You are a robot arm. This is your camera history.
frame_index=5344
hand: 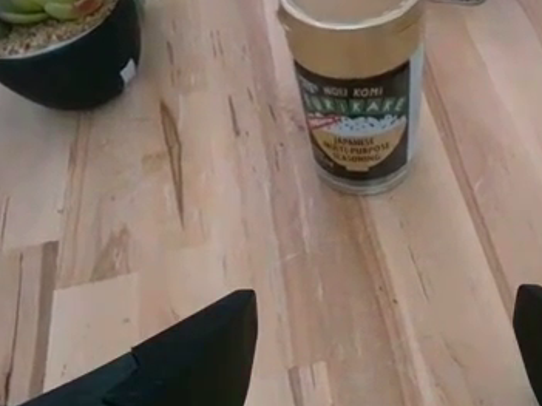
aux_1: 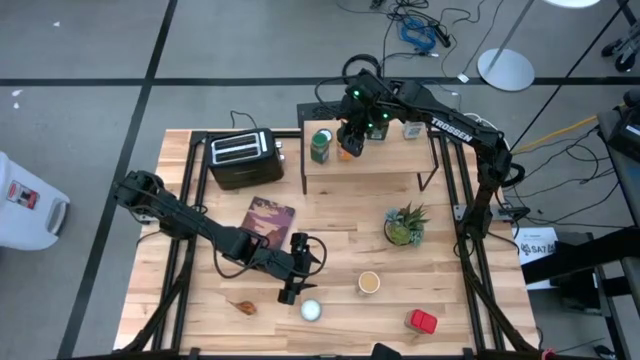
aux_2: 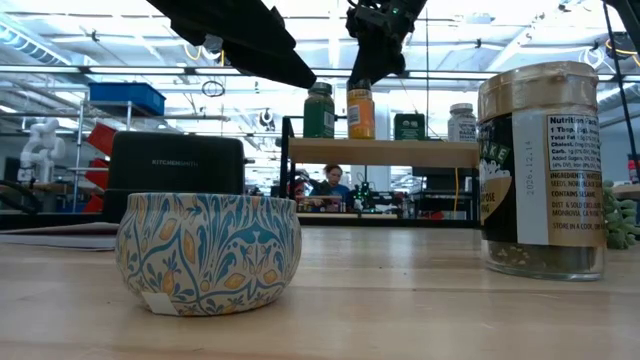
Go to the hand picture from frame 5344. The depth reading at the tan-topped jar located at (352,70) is 19.7cm.
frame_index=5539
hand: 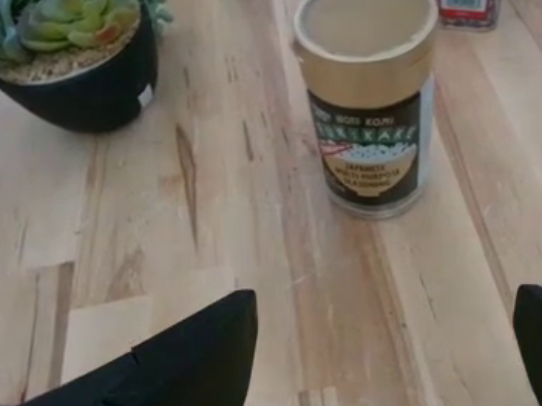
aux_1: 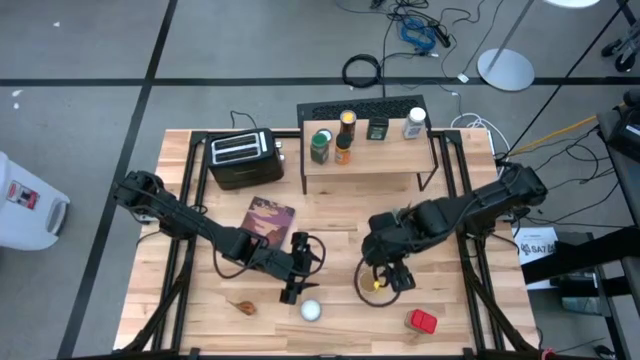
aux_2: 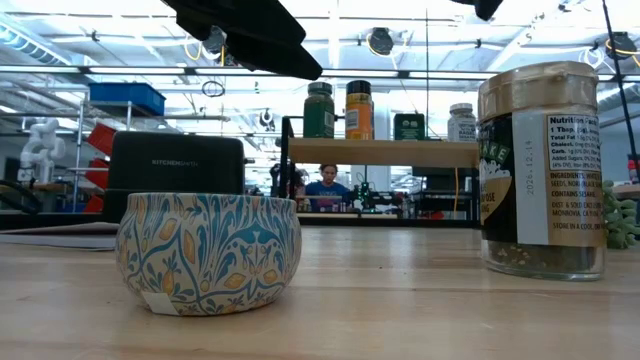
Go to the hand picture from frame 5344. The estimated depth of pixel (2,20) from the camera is 29.4cm.
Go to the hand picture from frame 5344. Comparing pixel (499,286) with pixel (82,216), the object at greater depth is pixel (82,216).
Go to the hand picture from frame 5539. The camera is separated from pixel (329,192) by 28.0cm.
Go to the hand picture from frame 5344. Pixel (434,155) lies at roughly 27.8cm from the camera.
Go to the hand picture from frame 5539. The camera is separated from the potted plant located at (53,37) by 29.9cm.
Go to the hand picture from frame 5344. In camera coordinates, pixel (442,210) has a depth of 25.7cm.
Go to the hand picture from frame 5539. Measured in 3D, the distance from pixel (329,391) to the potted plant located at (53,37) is 24.1cm.
